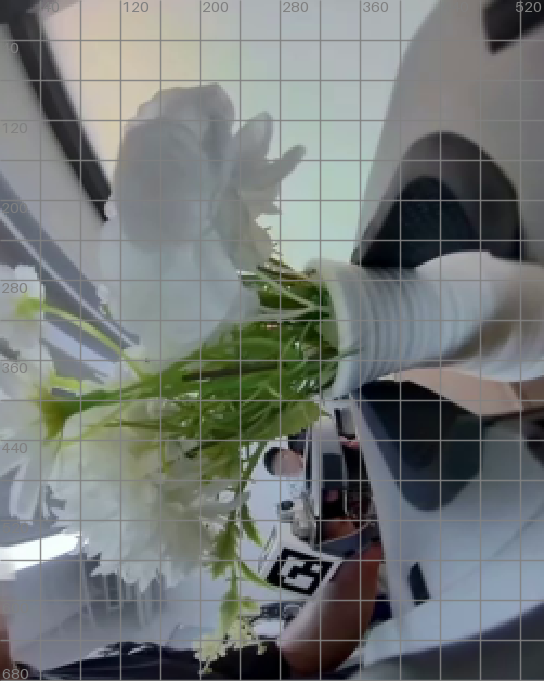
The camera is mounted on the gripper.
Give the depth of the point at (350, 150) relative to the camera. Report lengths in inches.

25.1

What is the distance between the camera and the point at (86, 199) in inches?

22.0

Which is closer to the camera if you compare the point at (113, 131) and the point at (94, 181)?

point at (113, 131)

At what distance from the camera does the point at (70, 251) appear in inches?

20.4

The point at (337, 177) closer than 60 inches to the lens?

Yes.

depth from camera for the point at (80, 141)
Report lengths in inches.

16.2

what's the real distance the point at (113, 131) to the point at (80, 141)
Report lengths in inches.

4.7

